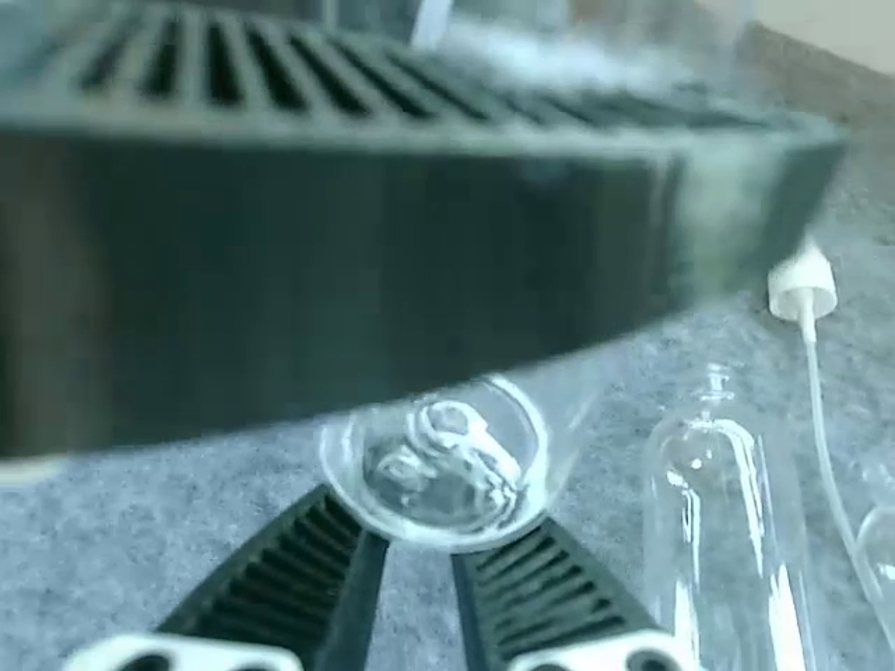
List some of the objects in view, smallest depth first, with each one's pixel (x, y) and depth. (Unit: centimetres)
1. clear plastic bottle: [476, 464]; 11.1 cm
2. clear plastic bottle: [726, 531]; 19.4 cm

